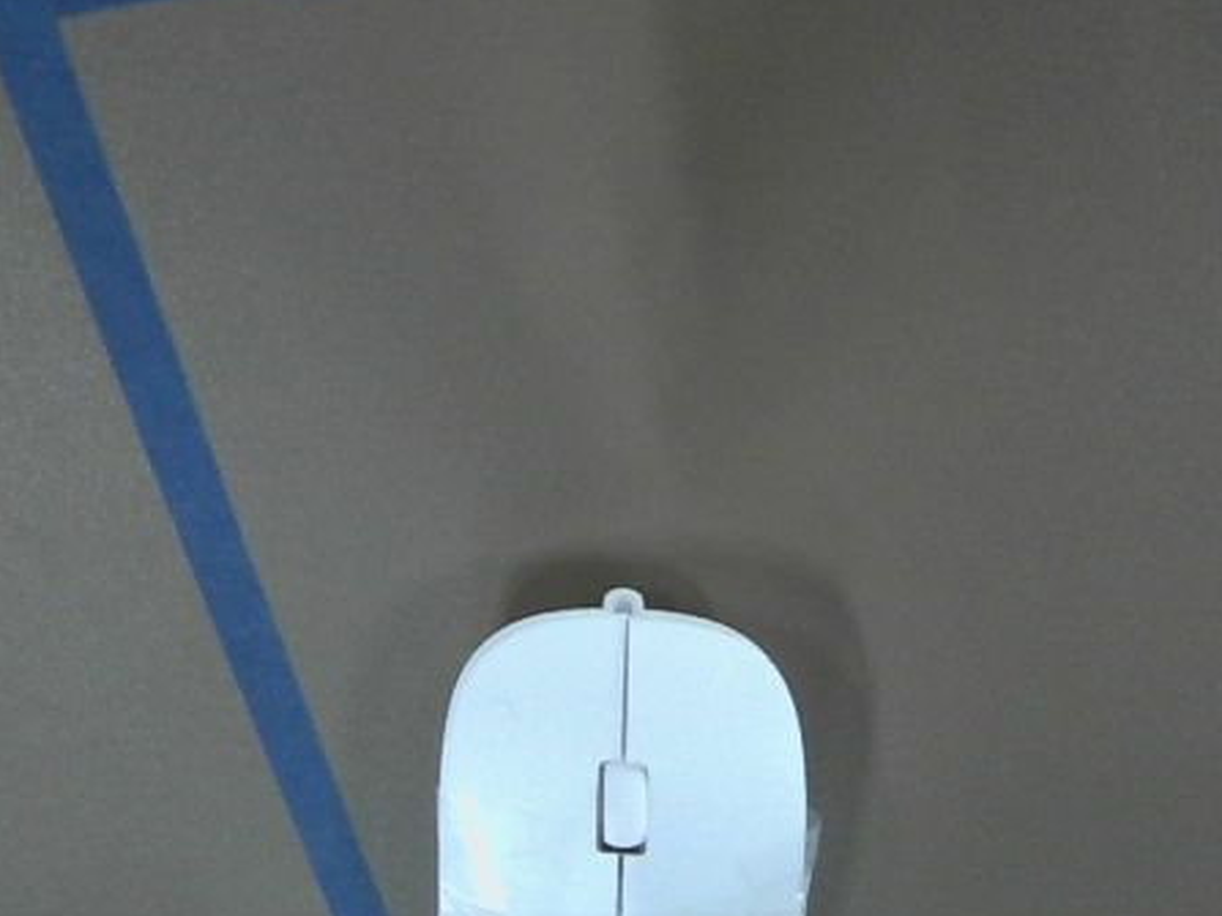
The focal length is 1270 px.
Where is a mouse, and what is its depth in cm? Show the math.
Position in the image: (624, 739)
Edge pixels: (441, 758), (802, 758)
Size in pixels = 802 − 441 = 361 px
Actual size ≈ 5.5 cm
Depth = focal length × actual size ÷ size in pixels = 1270 × 5.5 ÷ 361 = 19.3 cm
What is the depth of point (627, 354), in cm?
18.5
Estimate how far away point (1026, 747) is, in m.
0.21
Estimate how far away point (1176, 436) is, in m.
0.19
